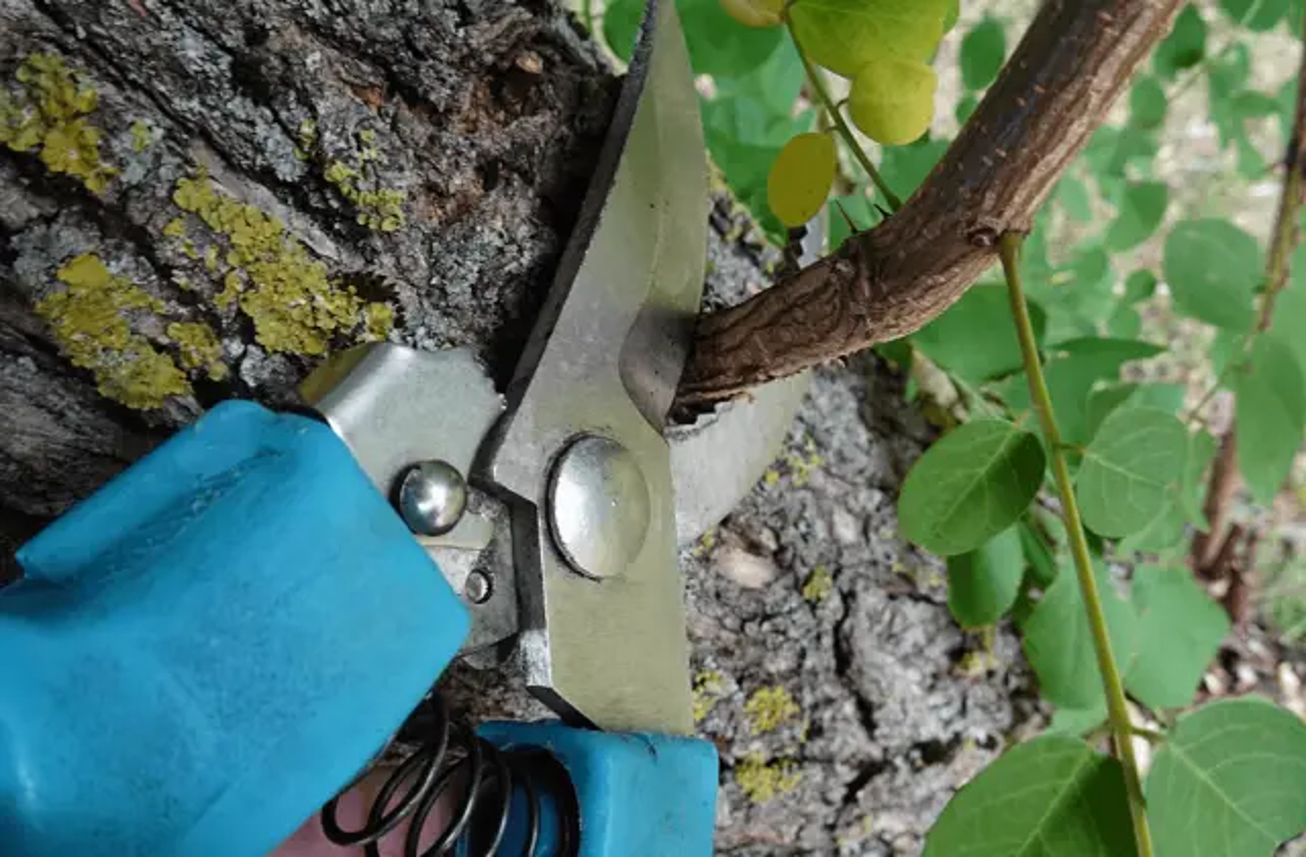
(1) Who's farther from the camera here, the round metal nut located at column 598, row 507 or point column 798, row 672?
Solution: point column 798, row 672
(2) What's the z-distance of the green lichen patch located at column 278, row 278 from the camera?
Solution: approx. 19.4 centimetres
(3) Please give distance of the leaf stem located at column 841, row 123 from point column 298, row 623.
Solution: approx. 8.8 centimetres
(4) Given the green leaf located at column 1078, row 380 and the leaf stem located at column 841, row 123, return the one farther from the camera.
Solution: the green leaf
